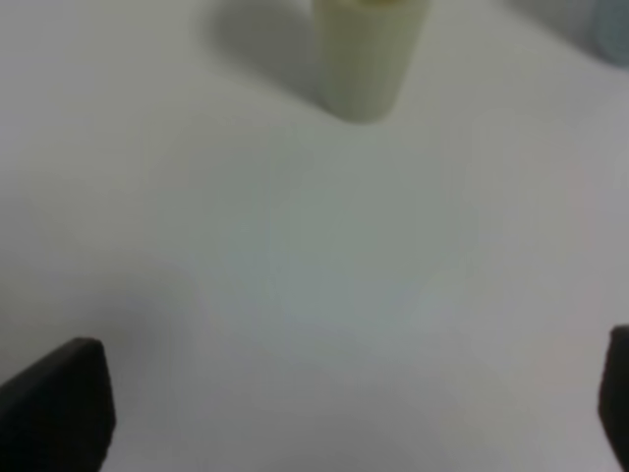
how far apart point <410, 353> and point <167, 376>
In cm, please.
12.0
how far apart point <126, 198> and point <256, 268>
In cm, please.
8.6
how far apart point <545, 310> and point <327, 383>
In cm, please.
12.0
